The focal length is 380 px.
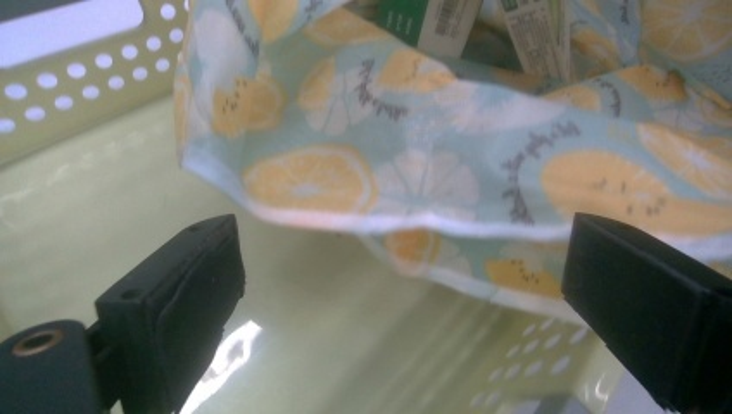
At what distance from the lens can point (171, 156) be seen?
9.19 inches

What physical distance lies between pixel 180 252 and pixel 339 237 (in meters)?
0.152

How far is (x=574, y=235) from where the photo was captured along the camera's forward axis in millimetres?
90

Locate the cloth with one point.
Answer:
[415,130]

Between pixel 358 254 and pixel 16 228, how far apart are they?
0.182 metres

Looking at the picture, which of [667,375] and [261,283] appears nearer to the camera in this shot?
[667,375]

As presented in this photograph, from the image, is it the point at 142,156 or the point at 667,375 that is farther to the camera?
the point at 142,156

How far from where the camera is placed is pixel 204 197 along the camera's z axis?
0.223 meters

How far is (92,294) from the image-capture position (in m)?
0.186

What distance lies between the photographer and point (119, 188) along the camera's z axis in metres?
0.218

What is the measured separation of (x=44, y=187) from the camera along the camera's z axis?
21.1 cm

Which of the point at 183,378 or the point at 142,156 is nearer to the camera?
the point at 183,378

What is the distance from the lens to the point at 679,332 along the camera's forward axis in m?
0.064

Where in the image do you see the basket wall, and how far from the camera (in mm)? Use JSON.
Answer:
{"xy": [69, 85], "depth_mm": 218}

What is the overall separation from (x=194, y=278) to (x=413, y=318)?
154 mm

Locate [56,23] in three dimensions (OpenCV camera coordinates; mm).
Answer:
(-235, -140, 282)

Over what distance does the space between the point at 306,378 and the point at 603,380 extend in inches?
4.95

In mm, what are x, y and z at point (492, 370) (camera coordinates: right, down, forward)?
(66, 84, 193)

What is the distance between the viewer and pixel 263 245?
0.213m
